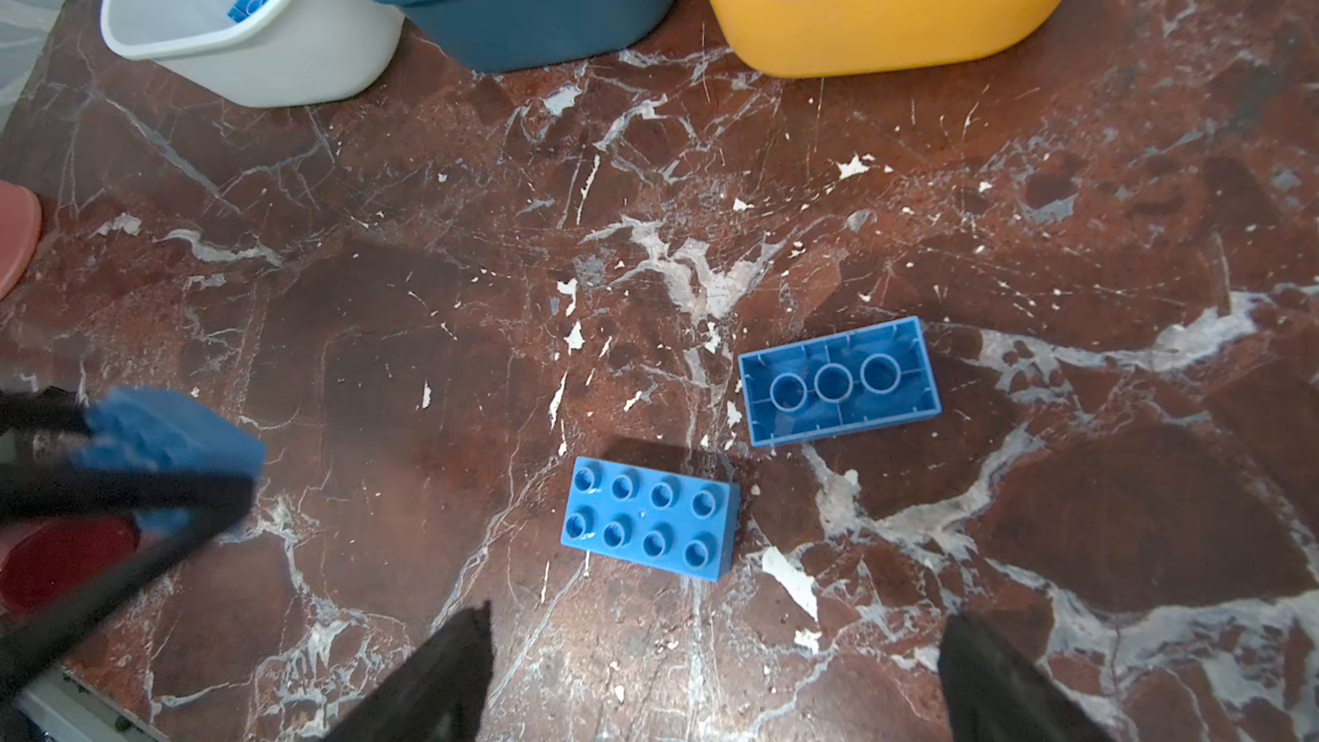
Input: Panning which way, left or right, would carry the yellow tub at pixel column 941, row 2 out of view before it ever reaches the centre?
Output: left
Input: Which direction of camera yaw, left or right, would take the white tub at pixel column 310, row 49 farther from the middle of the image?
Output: right
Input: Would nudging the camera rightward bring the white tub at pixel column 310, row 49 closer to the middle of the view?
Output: no
